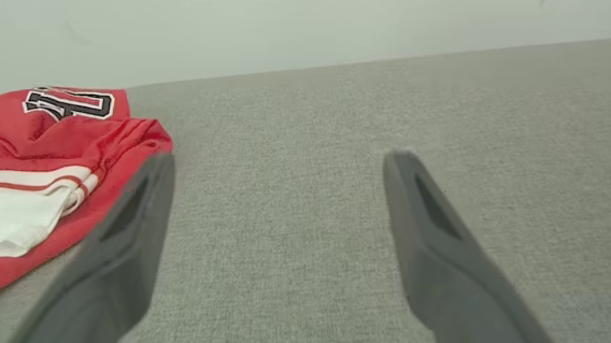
Do you think the point at column 431, row 314 or the point at column 225, row 89 is closer to the camera? Answer: It looks like the point at column 431, row 314 is nearer.
how far away is the point at column 359, row 315 from the camera in this shot
In inches, please. Answer: Maybe 9.4 inches.
How long would a straight line from the point at column 225, row 89 to the point at column 423, row 255 be, in inches? Answer: They're about 15.4 inches apart.
